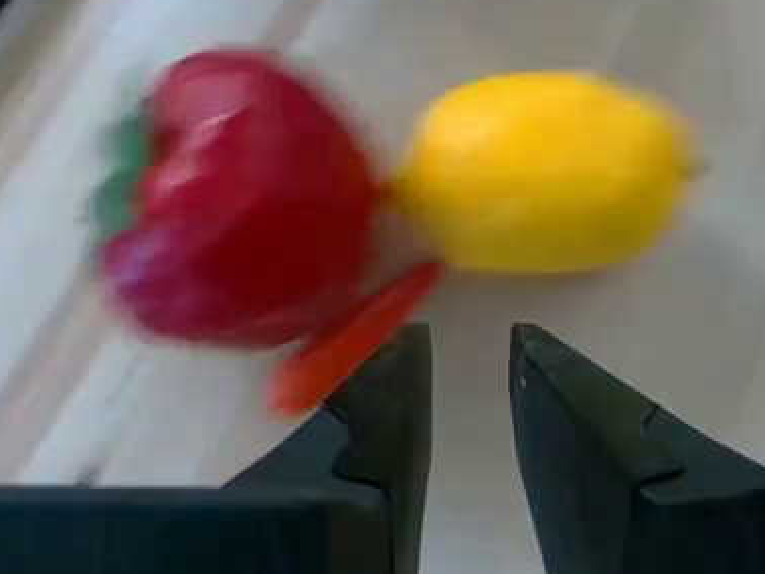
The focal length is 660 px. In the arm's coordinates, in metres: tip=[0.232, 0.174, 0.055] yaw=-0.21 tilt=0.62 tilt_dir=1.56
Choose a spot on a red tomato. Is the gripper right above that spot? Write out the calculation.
Red tomato: at (235, 197)
Spot straight below the gripper: (491, 379)
Error right in the picture: about -0.046 m
Error up in the picture: about 0.031 m
Picture right, in the arm's axes = (cos(yaw), sin(yaw)) = (cos(-0.21), sin(-0.21)) = (0.978, -0.208)
Picture up, in the arm's axes = (-sin(yaw), cos(yaw)) = (0.208, 0.978)
Move = error right * picture right + error up * picture up = -0.046 * (0.978, -0.208) + 0.031 * (0.208, 0.978) = (-0.039, 0.040) m
Goal = tip + move = (0.232, 0.174) + (-0.039, 0.040) = (0.193, 0.214) m
Distance to move = sqrt((-0.039)^2 + 0.040^2) = 0.056 m
Lined up (within 0.02 m)? 0.056 >= 0.02, so no
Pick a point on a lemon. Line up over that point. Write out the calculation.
Lemon: at (545, 172)
Spot straight below the gripper: (491, 379)
Error right in the picture: about 0.014 m
Error up in the picture: about 0.040 m
Picture right, in the arm's axes = (cos(yaw), sin(yaw)) = (cos(-0.21), sin(-0.21)) = (0.978, -0.208)
Picture up, in the arm's axes = (-sin(yaw), cos(yaw)) = (0.208, 0.978)
Move = error right * picture right + error up * picture up = 0.014 * (0.978, -0.208) + 0.040 * (0.208, 0.978) = (0.022, 0.036) m
Goal = tip + move = (0.232, 0.174) + (0.022, 0.036) = (0.254, 0.210) m
Distance to move = sqrt(0.022^2 + 0.036^2) = 0.042 m
Lined up to begin with (within 0.02 m)? 0.042 >= 0.02, so no
